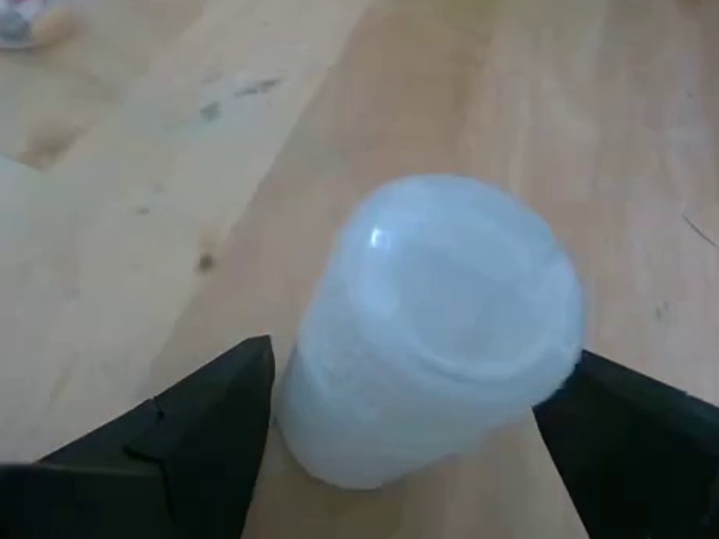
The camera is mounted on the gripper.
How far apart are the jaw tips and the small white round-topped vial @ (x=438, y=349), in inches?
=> 1.8 in
